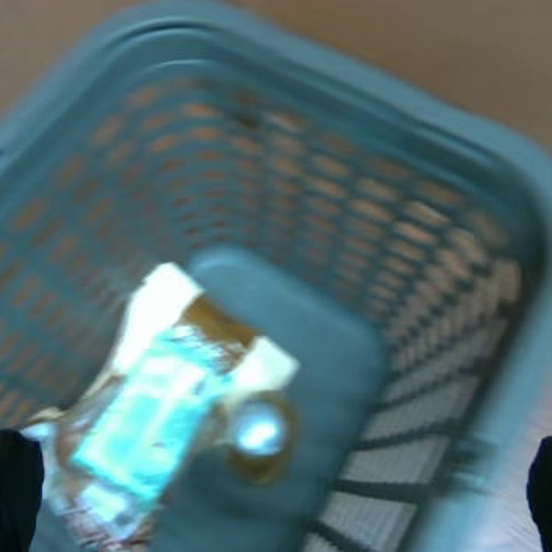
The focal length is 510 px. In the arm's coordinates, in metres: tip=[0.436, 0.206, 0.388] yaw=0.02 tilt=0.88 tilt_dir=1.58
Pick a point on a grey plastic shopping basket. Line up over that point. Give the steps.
Grey plastic shopping basket: at (372, 222)
Spot straight below the gripper: (263, 501)
Offset right in the image: about 0.074 m
Offset up in the image: about 0.180 m
Image right, in the arm's axes = (cos(yaw), sin(yaw)) = (cos(0.02), sin(0.02)) = (1.000, 0.020)
Image up, in the arm's axes = (-sin(yaw), cos(yaw)) = (-0.020, 1.000)
Move = offset right * image right + offset up * image up = 0.074 * (1.000, 0.020) + 0.180 * (-0.020, 1.000) = (0.070, 0.181) m
Goal = tip + move = (0.436, 0.206) + (0.070, 0.181) = (0.506, 0.387) m
Length of the move = sqrt(0.070^2 + 0.181^2) = 0.194 m
Lined up before moving (within 0.02 m)? 0.194 >= 0.02, so no
